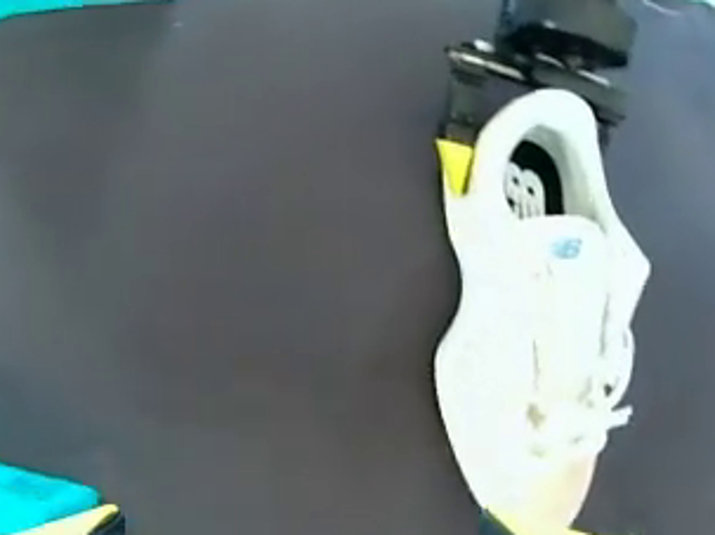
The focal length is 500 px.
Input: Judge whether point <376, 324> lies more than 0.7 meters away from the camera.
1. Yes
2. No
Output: 2
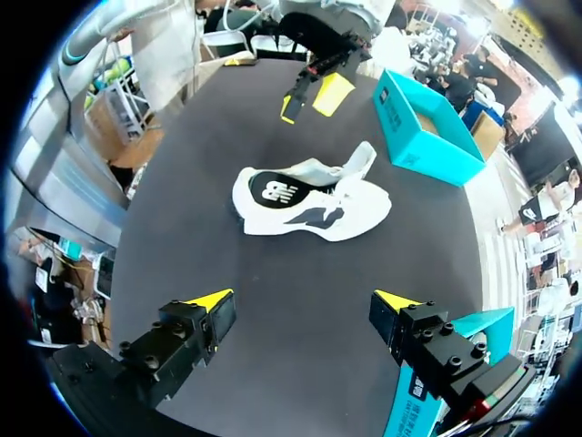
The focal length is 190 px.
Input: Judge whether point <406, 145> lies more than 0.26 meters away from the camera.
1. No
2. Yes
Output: 2
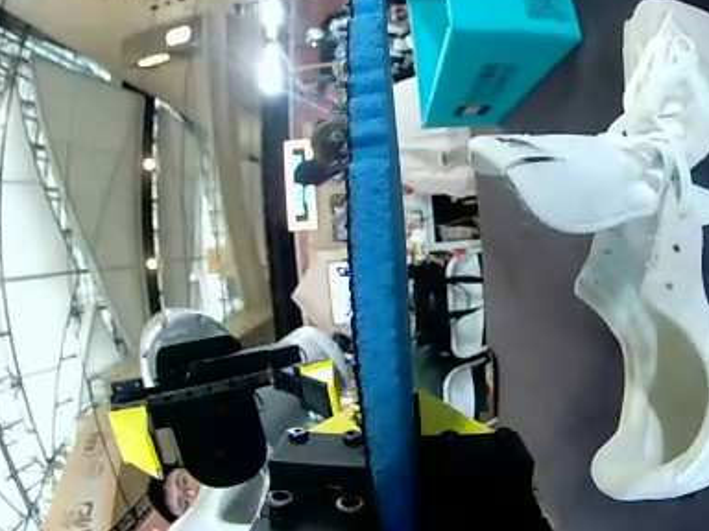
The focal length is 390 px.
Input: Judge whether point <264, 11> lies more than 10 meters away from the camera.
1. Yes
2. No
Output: 2
